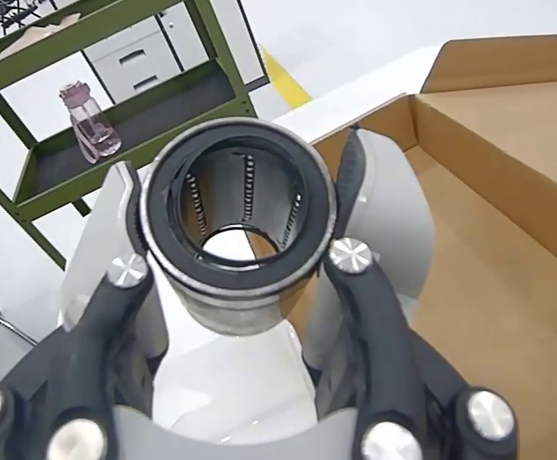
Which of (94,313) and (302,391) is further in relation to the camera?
(302,391)

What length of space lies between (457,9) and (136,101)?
1.51 m

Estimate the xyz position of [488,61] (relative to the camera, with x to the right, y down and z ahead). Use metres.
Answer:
(0.208, -0.165, 0.401)

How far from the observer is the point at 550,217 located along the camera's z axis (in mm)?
307

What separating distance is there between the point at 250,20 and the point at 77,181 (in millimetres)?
2110

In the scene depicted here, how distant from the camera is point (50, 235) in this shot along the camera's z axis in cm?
171.7

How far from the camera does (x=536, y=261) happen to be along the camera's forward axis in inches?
12.85

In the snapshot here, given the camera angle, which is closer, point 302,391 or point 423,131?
point 302,391

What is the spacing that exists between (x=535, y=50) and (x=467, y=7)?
1.68m

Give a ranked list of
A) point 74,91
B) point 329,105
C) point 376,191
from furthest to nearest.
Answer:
point 74,91 > point 329,105 > point 376,191

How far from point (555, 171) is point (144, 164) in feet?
2.83

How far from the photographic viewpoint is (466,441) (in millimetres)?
70

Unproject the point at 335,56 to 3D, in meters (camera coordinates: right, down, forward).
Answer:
(0.263, -0.810, 1.902)

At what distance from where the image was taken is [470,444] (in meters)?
0.07

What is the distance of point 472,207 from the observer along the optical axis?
14.79 inches

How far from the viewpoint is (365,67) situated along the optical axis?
5.718 feet

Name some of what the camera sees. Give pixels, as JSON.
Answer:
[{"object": "bearing", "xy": [231, 304]}]

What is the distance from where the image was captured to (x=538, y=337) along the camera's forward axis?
29.5cm
